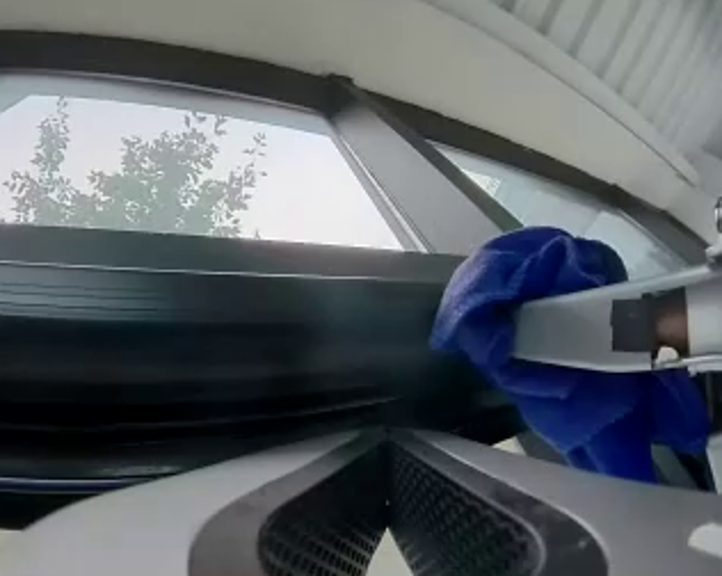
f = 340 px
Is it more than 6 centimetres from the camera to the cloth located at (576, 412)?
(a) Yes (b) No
a
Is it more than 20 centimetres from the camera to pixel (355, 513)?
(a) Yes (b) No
b
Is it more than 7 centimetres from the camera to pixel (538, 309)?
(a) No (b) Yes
b
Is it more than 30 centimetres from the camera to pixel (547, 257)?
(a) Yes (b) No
b
